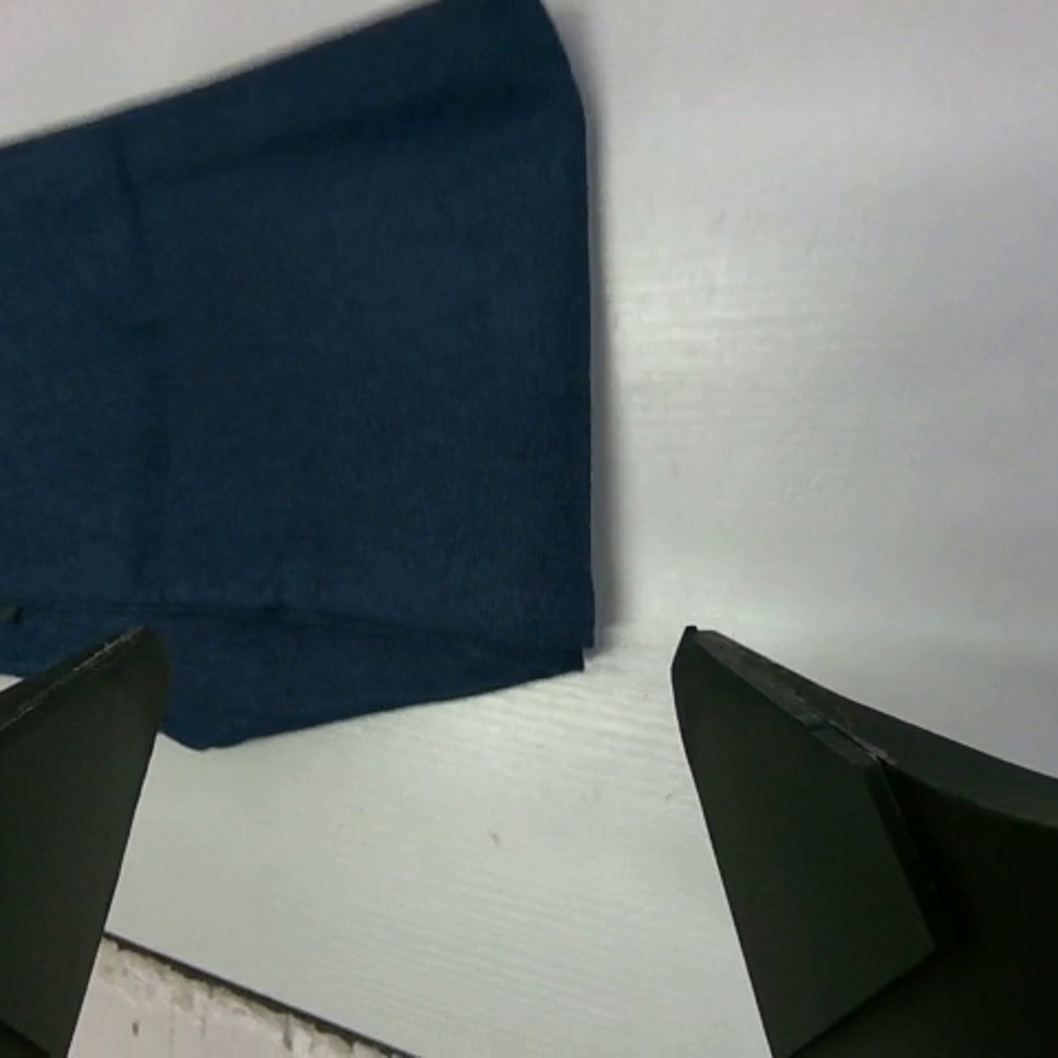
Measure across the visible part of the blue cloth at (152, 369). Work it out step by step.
Physical size ~ 24.1 cm
Edge pixels: (101, 119), (229, 744)
Size in pixels = sqrt((229 - 101)**2 + (744 - 119)**2) = 638 px
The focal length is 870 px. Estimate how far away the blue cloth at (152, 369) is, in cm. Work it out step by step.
Distance from the camera = focal length * physical size / size in pixels = 870 * 24.1 / 638 = 32.9 cm
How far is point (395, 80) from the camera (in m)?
0.276
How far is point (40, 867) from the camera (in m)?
0.103
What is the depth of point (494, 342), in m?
0.276
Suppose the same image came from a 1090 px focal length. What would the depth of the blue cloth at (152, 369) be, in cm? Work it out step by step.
Distance from the camera = focal length * physical size / size in pixels = 1090 * 24.1 / 638 = 41.2 cm
